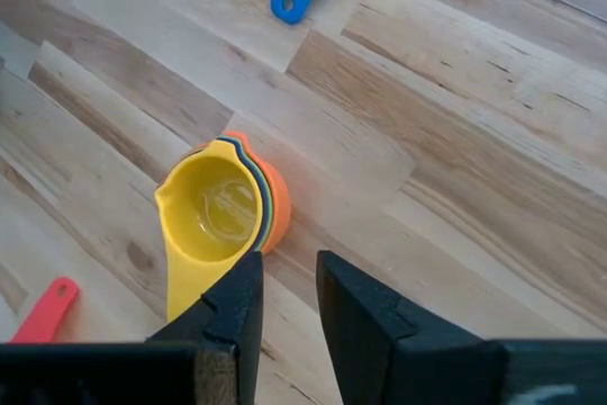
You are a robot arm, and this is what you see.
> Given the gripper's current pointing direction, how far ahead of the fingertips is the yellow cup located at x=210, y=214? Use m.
0.159 m
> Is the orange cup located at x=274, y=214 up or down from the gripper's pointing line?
down
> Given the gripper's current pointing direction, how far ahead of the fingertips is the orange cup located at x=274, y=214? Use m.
0.116 m
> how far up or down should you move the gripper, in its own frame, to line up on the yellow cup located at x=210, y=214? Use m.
0.048 m down
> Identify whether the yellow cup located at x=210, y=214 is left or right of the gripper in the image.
left
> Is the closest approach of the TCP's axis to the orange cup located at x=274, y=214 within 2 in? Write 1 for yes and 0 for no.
1
